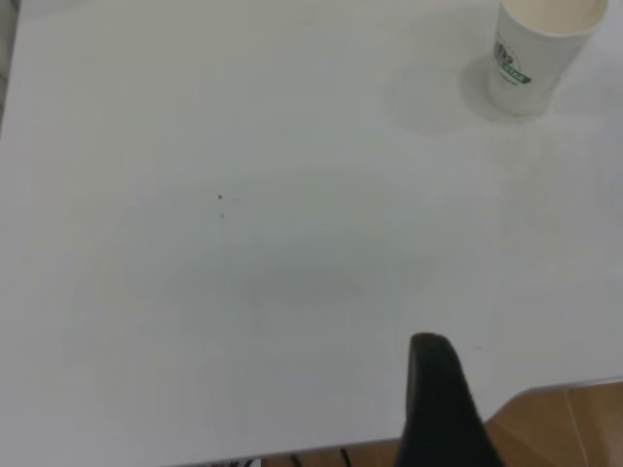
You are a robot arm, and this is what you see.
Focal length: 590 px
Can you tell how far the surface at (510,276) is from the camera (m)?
0.507 metres.

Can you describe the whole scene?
A mostly empty white tabletop fills the view, with a white paper cup near the top right corner. A dark gripper finger reaches in from the bottom, and a brown surface shows past the table's edge at the lower right.

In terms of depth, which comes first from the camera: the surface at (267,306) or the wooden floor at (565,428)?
The surface at (267,306).

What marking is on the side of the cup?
A small green printed design.

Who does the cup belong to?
The photo can't show that.

